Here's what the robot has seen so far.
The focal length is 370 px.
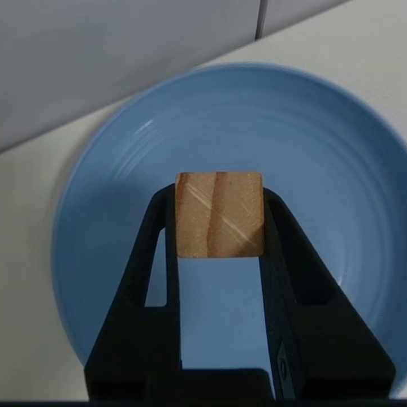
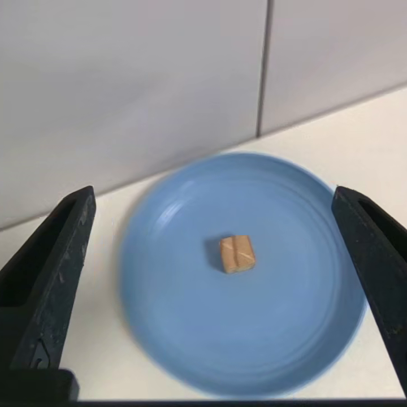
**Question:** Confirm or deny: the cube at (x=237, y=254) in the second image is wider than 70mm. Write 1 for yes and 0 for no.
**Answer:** 0

